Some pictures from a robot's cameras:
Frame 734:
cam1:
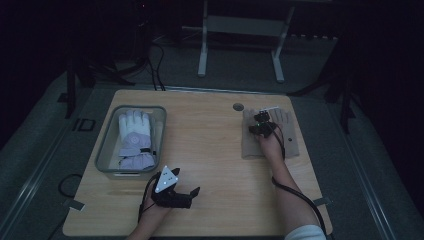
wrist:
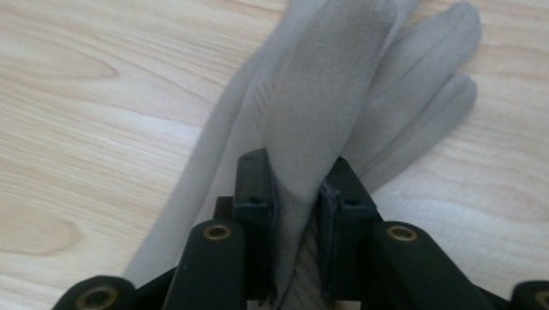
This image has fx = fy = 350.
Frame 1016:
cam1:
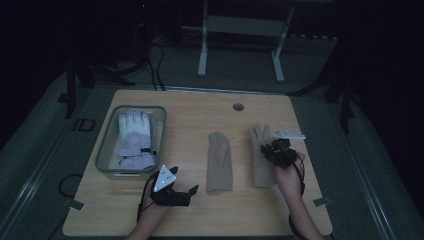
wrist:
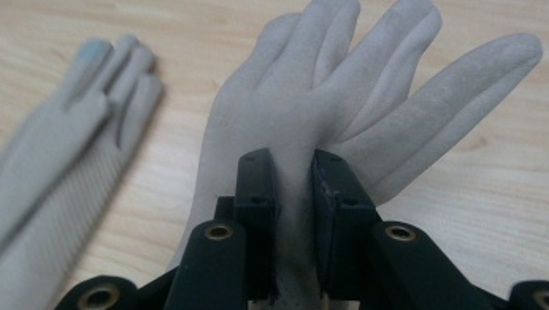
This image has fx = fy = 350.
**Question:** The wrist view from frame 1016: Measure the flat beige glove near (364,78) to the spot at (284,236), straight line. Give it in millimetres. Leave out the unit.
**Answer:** 77

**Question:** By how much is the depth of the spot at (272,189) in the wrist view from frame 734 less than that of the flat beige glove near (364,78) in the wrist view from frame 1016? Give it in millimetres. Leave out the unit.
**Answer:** 54

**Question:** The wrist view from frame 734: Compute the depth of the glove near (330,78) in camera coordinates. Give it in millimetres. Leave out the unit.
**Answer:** 94

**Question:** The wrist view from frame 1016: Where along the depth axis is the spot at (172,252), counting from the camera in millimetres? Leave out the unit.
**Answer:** 177

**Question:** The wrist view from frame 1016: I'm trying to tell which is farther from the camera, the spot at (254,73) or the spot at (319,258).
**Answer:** spot at (254,73)

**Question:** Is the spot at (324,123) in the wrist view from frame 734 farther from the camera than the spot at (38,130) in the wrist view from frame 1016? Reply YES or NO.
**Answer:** NO

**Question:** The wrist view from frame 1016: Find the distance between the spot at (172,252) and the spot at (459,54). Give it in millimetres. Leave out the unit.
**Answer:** 223

